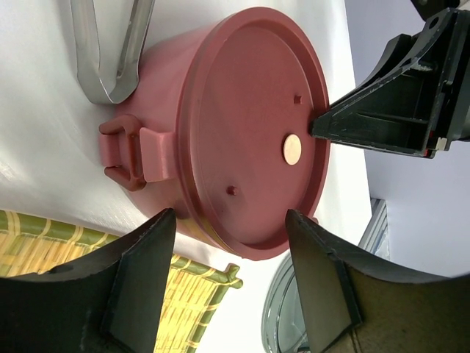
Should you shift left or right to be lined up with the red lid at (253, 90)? right
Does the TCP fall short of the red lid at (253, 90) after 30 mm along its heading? yes
